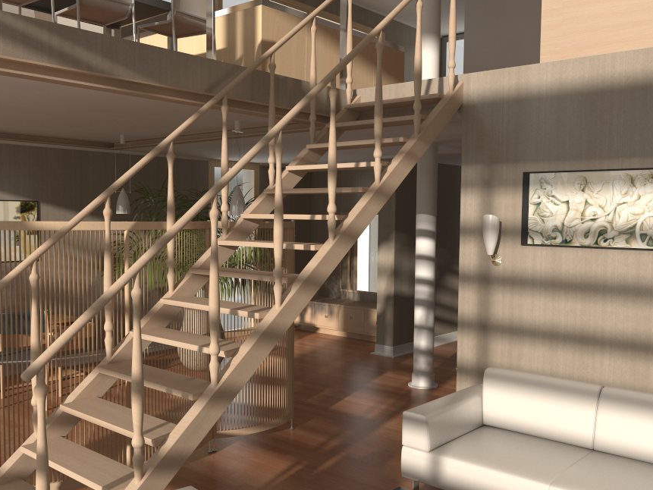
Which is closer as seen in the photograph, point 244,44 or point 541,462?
point 541,462

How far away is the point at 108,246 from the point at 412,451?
207 cm

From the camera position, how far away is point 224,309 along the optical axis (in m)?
3.64

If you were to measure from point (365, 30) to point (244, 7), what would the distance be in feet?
17.1

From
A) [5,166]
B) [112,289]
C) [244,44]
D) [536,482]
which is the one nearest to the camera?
[112,289]

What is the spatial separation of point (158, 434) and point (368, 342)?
598 centimetres

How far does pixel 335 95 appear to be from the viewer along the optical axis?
3.76 meters

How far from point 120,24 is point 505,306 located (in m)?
4.25

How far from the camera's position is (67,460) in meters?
3.24

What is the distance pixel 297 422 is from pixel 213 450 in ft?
2.96

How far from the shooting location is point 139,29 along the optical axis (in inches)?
210

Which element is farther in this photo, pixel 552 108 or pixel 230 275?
pixel 552 108

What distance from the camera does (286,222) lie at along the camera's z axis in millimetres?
5058

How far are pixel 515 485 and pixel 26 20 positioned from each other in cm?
346

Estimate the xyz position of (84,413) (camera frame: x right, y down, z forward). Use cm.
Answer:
(-123, 86, 342)

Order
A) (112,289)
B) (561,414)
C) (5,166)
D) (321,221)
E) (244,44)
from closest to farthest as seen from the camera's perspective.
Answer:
(112,289), (561,414), (244,44), (5,166), (321,221)

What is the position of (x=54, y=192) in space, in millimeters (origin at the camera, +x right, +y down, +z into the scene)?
(-2904, -563, 7285)

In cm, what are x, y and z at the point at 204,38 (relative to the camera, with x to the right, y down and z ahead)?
(-119, -202, 665)

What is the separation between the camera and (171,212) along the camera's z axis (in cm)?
409

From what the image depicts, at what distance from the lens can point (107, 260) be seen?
3.79 meters

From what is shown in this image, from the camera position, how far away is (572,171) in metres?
4.24

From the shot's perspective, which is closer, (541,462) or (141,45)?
(541,462)

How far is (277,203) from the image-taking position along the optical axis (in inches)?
137
